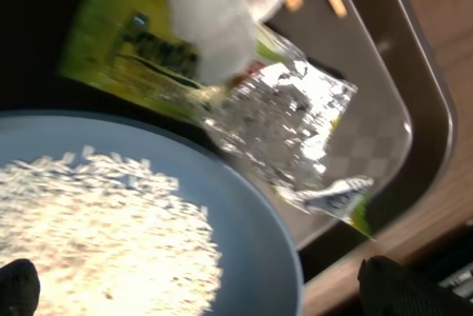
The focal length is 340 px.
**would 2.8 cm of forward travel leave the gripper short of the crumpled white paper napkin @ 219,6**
Yes.

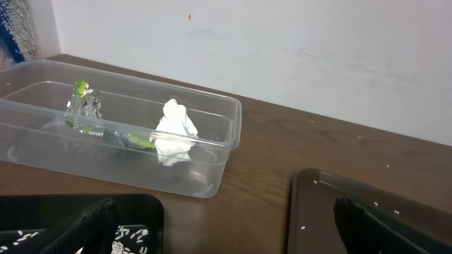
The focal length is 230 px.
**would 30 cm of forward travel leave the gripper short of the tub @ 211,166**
No.

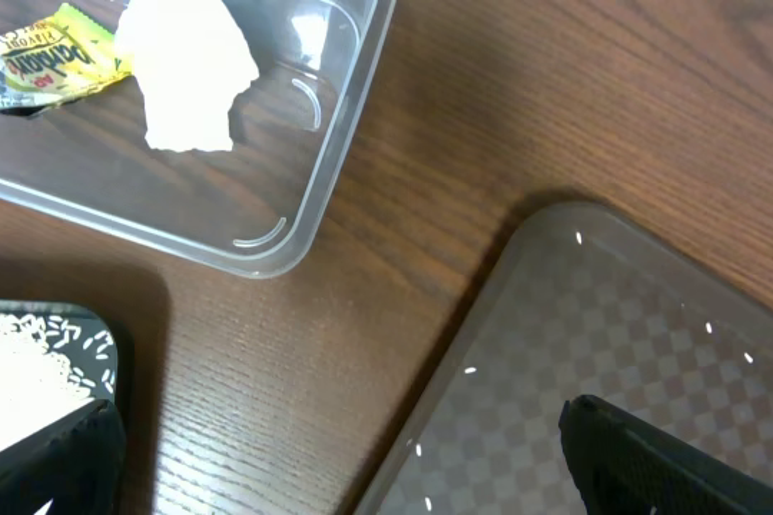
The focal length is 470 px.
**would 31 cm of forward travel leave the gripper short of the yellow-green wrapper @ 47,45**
No.

